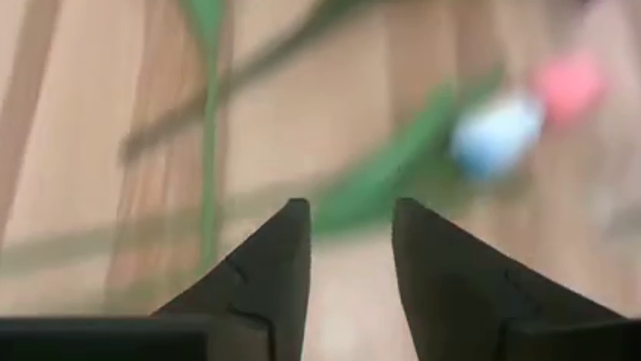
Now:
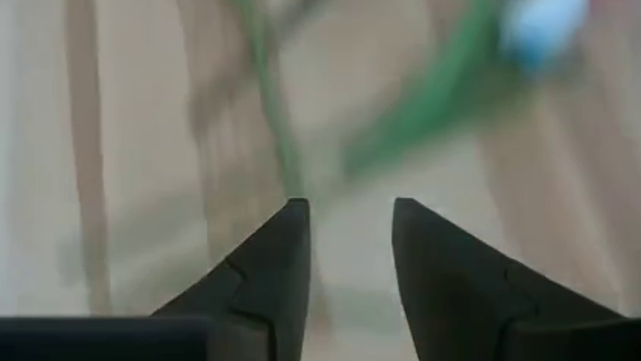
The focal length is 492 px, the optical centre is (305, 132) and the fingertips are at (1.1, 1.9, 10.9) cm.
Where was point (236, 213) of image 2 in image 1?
[145, 258]
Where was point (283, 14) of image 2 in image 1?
[246, 66]
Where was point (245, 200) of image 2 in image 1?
[158, 248]
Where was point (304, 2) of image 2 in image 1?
[270, 57]
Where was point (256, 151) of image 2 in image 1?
[181, 201]
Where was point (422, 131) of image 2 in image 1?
[353, 216]
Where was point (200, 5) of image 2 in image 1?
[166, 39]
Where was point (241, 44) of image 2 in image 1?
[195, 88]
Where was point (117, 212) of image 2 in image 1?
[19, 236]
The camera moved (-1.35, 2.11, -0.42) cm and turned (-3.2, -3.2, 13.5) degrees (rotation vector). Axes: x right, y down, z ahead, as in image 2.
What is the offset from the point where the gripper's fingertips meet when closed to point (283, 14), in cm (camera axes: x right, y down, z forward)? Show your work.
In image 1: (246, 66)
Lens distortion: small
Without the rotation = (246, 66) rotated by (3.2, 3.2, -13.5) degrees = (256, 51)
Parallax in y = 51 - 14 = 37 px
Pixels from centre = 51 - 132 = -81 px
Depth = (focal length · move down - pixels from centre · move ahead) / parallax = (492 · 2.11 - (-81) · (-0.42)) / 37 = (1038.12 - 34.02) / 37 = 1004.1 / 37 = 27.1 cm
Right of the camera = (x - centre x) · depth / focal length = (283 - 305) · 27.1 / 492 = -1.2 cm
Down from the camera = (y - centre y) · depth / focal length = (14 - 132) · 27.1 / 492 = -6.5 cm
Offset = (right, down, depth) - fingertips = (-1.2, -6.5, 27.1) - (1.1, 1.9, 10.9) = (-2.3, -8.4, 16.2) cm
Between the fingers? no
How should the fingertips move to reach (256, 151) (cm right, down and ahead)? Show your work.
In image 1: (181, 201)
Lens distortion: small
Without the rotation = (181, 201) rotated by (3.2, 3.2, -13.5) degrees = (226, 196)
Parallax in y = 196 - 151 = 45 px
Pixels from centre = 196 - 132 = 64 px
Depth = (focal length · move down - pixels from centre · move ahead) / parallax = (492 · 2.11 - 64 · (-0.42)) / 45 = (1038.12 - (-26.88)) / 45 = 1065 / 45 = 23.7 cm
Right of the camera = (x - centre x) · depth / focal length = (256 - 305) · 23.7 / 492 = -2.4 cm
Down from the camera = (y - centre y) · depth / focal length = (151 - 132) · 23.7 / 492 = 0.9 cm
Offset = (right, down, depth) - fingertips = (-2.4, 0.9, 23.7) - (1.1, 1.9, 10.9) = (-3.5, -1.0, 12.8) cm
Between the fingers? no
